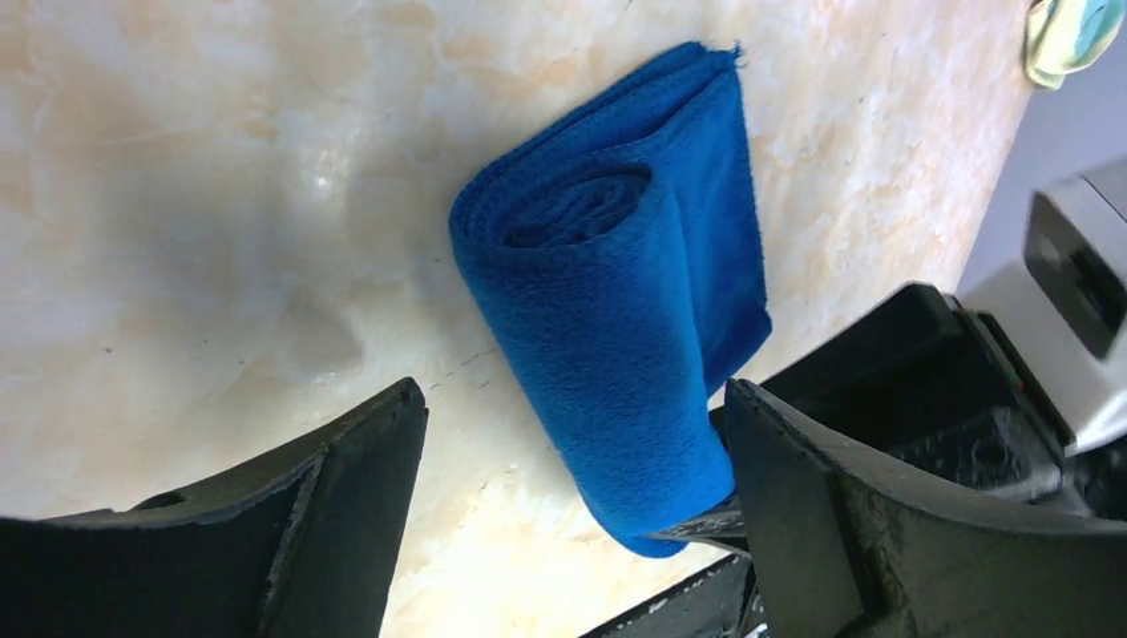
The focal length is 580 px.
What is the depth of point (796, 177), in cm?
29.7
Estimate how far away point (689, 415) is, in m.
0.183
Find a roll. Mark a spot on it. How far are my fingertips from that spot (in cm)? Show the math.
Where the fingertips would meet: pixel (573, 393), depth ≈ 14.9 cm
Roll: pixel (618, 294), depth ≈ 15.8 cm
Ahead = object depth - fingertip depth = 15.8 - 14.9 = 0.9 cm
Right of the fingertips ≈ 1.2 cm
Down from the fingertips ≈ -2.6 cm
Total distance = √(ahead² + right² + down²) = √(0.9² + 1.2² + (-2.6)²) = 3.0 cm
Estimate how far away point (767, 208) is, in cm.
28.7
